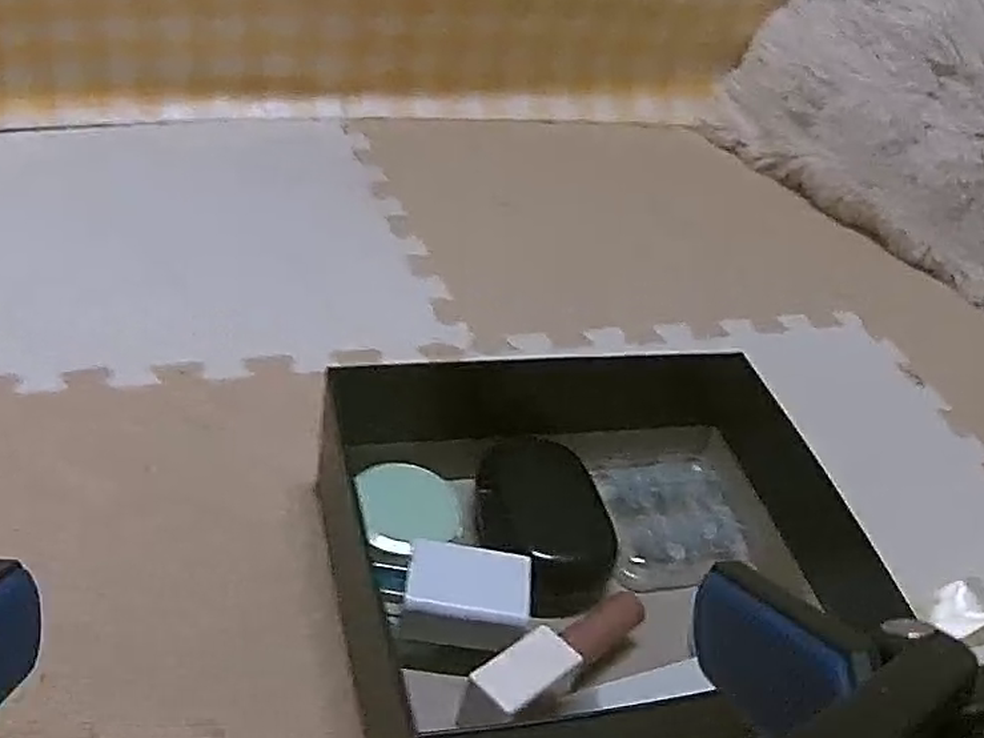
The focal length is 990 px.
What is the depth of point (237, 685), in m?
0.355
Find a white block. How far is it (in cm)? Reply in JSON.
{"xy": [469, 596], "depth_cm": 35.2}
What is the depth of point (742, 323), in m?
0.588
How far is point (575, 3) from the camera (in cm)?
72.7
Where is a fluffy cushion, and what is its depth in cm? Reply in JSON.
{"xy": [979, 72], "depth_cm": 60.1}
